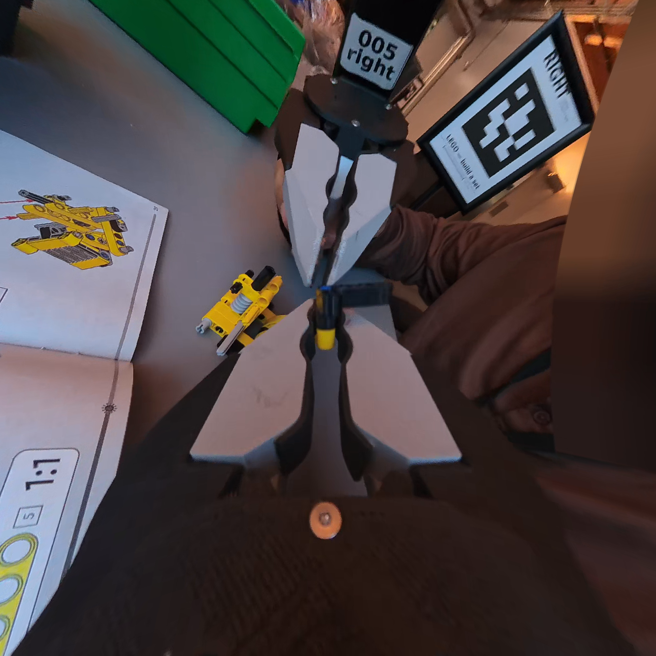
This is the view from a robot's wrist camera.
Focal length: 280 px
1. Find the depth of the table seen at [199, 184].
23 cm
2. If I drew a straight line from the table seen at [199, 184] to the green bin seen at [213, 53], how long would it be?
17 cm
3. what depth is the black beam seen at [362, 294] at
11 cm
